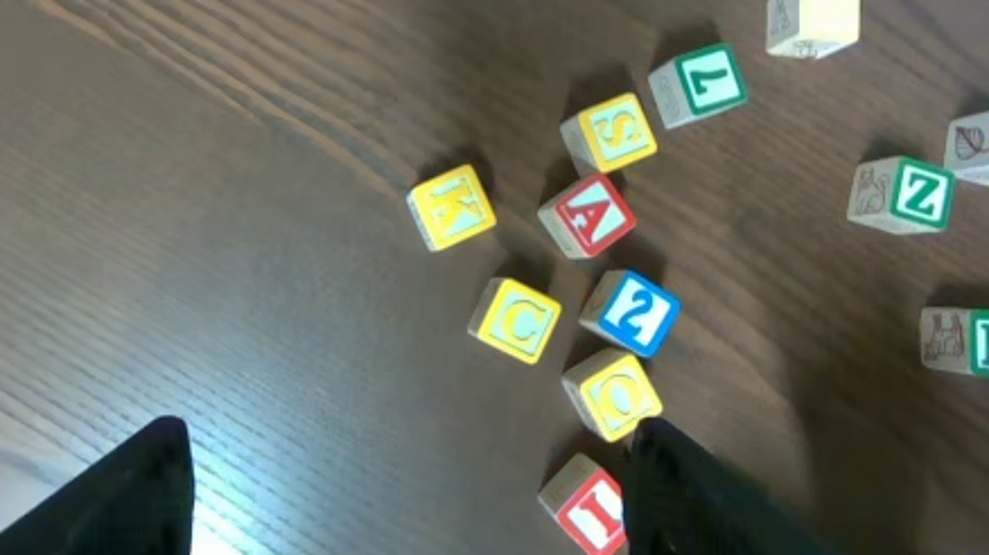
> To wedge a folded napkin into the gap between the yellow-faced block seen at <450, 208> and the yellowish block seen at <606, 382>, which side of the yellow-faced block seen at <450, 208> should it go against, from the camera's view: left or right?
A. left
B. right
B
> Would shoving the yellowish cube seen at <816, 5> rightward bring it closer to the middle of the picture?
A. yes
B. no
B
> Which side of the yellowish cube seen at <816, 5>, left or right in the image, would need padding to protect it from a sideways knock against the yellow-faced block seen at <450, 208>?
A. right
B. left
B
> If you pan a magnifier upward starting at the photo's bottom edge, which of the yellow-faced block seen at <450, 208> or the yellowish cube seen at <816, 5> does it pass over first?
A. the yellowish cube
B. the yellow-faced block
B
